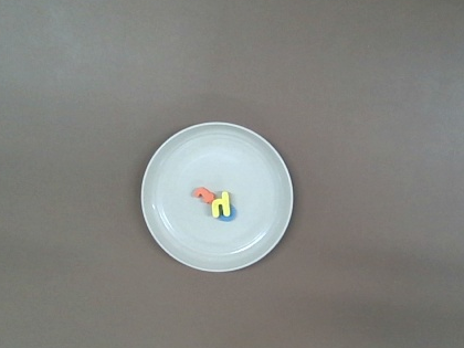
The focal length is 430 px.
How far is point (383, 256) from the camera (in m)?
0.601
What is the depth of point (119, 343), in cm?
62.3
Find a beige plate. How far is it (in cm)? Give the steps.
Pixel: (176, 234)
Opposite edges: (141, 197), (293, 197)
Apparent size = 293 - 141 = 152 px
Real size ~ 19.9 cm
Distance from the camera = focal length * real size / apparent size = 430 * 19.9 / 152 = 56.3 cm
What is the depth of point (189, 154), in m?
0.564
